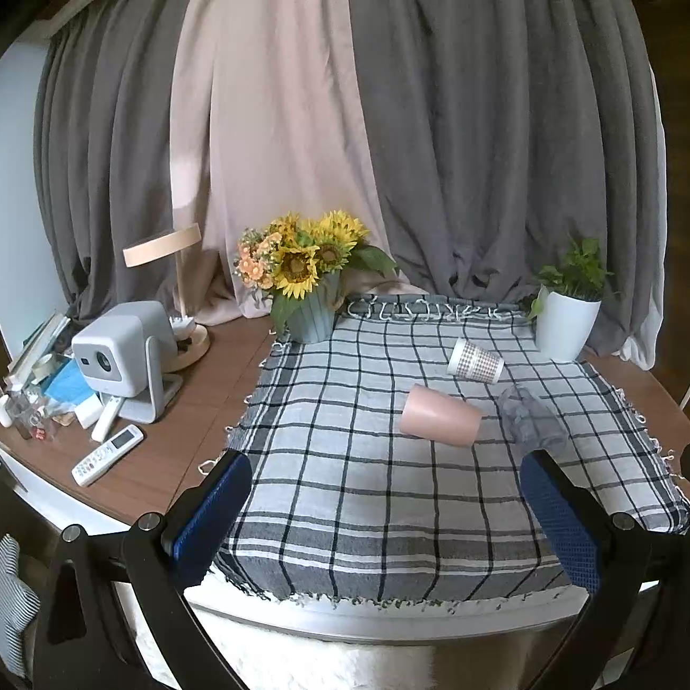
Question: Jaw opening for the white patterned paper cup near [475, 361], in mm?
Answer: 61 millimeters

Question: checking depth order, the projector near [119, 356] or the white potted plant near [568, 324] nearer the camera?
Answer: the projector

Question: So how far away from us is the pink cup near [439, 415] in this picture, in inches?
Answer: 17.1 inches

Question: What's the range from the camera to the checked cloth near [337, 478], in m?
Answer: 0.408 meters

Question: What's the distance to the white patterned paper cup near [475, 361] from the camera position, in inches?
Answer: 22.0 inches

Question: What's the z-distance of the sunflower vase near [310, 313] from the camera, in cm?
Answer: 65.2 centimeters

